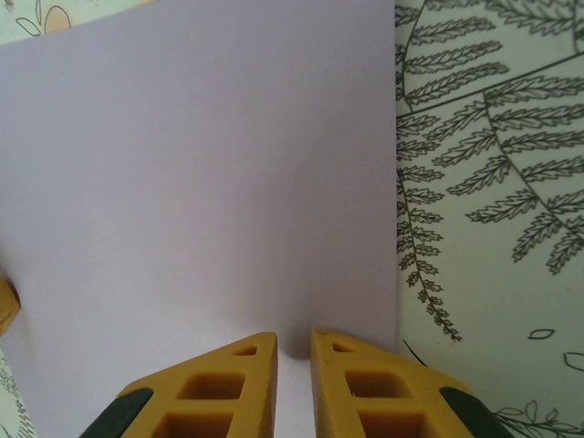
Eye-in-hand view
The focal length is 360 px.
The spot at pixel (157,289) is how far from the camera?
approx. 114 millimetres
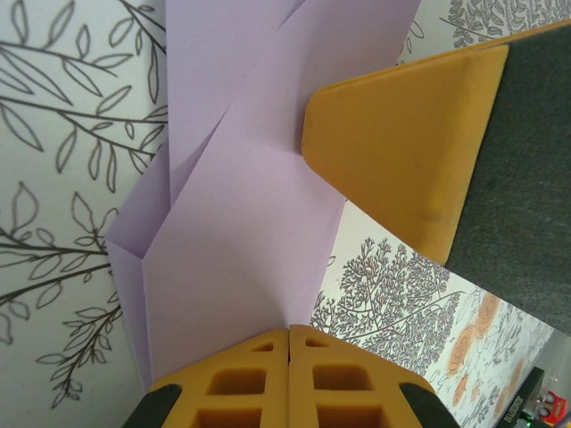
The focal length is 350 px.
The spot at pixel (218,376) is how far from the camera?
approx. 69 millimetres
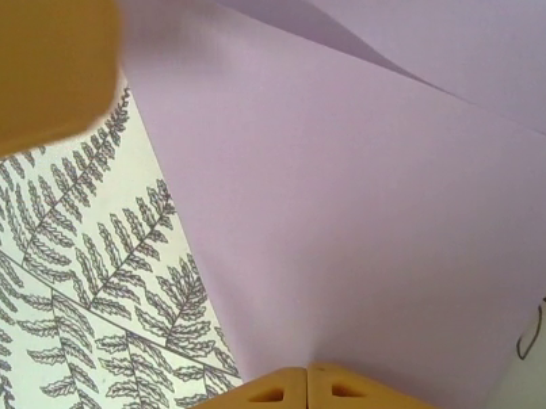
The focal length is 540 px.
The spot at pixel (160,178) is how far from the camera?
approx. 107 millimetres
